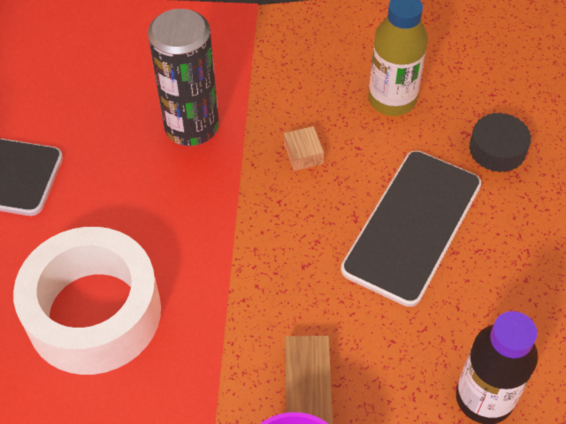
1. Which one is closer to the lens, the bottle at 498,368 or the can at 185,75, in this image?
bottle
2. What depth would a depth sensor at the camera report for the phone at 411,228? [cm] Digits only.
82.5
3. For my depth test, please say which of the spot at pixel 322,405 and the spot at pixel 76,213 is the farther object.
spot at pixel 76,213
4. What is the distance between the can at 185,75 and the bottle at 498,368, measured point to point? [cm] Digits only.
35.7
